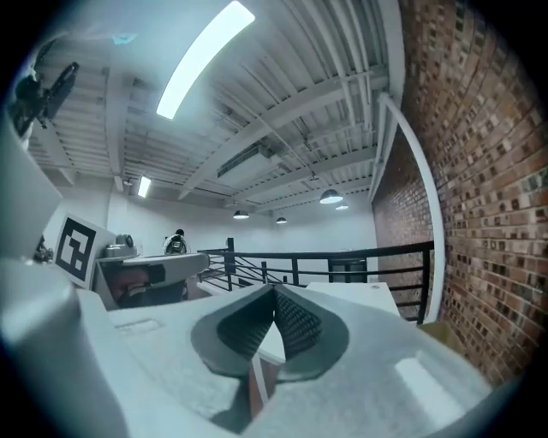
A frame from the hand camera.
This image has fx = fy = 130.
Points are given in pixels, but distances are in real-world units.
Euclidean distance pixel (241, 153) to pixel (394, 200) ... 3.2 metres
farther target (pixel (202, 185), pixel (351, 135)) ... Pixel (202, 185)
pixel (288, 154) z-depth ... 2.3 metres
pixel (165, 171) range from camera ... 2.6 metres
